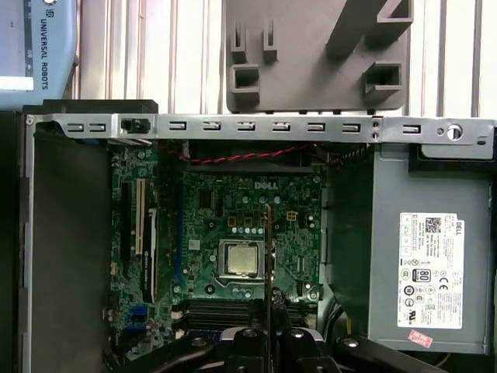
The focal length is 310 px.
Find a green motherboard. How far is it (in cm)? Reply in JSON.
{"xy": [189, 240], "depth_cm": 35.5}
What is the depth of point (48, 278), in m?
0.235
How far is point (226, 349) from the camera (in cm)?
10.9
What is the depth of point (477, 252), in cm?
20.2
